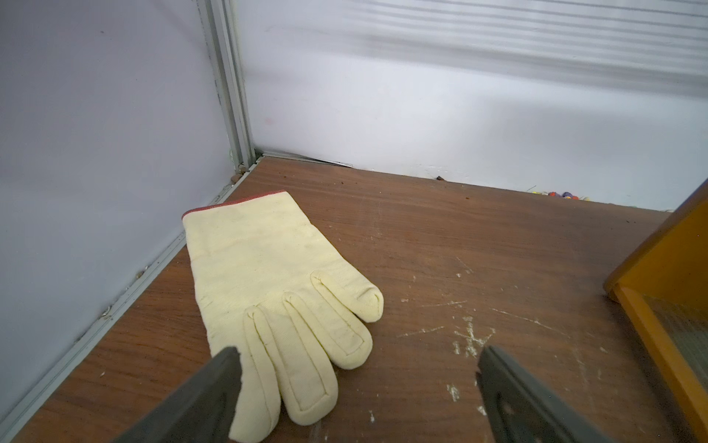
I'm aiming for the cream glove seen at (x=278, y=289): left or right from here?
left
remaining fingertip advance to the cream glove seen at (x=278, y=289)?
11.2 cm
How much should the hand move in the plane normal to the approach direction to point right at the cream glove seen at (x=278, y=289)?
left 7.1 cm, then down 6.8 cm
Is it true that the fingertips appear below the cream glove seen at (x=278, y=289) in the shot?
yes
